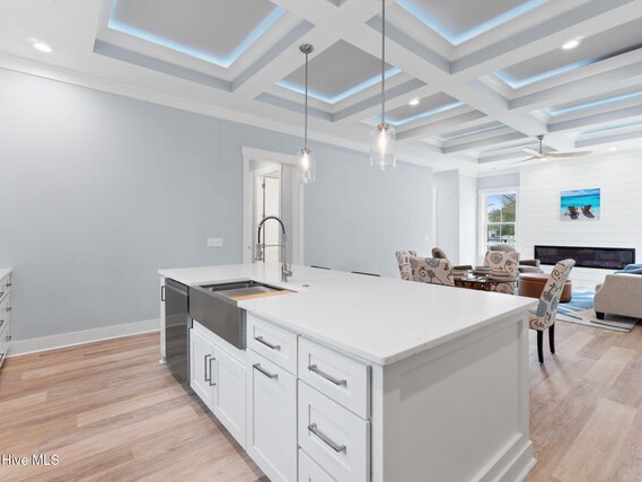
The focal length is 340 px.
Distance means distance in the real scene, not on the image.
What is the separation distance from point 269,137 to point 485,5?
3014 mm

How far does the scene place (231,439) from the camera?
1.97m

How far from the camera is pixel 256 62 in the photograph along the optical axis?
11.0 feet

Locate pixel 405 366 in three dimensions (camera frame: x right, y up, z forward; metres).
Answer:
(0.28, -0.41, 1.12)

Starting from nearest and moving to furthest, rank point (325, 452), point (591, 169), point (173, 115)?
point (325, 452), point (173, 115), point (591, 169)

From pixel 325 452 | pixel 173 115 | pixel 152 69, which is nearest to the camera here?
pixel 325 452

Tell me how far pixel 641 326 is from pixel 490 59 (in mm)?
3800

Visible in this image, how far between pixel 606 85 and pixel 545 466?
12.8 ft

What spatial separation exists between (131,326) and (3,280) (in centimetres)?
128

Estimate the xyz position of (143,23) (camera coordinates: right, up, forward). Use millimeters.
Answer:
(-1532, 1879, 2909)

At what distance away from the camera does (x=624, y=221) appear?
667 cm

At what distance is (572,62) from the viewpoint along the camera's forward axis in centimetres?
359

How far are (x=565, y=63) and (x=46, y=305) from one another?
5.85 meters

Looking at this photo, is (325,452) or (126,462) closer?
(325,452)

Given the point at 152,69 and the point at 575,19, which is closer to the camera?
the point at 575,19

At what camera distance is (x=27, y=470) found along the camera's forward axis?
5.60ft

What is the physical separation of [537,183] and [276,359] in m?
8.40

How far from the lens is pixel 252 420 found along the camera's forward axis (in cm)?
165

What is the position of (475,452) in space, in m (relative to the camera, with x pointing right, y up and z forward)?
(0.65, -0.89, 1.44)

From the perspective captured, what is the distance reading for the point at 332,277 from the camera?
2.66 m

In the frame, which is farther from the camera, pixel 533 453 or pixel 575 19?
pixel 575 19

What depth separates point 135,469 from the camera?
5.65 feet

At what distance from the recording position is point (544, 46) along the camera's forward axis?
2.88 m
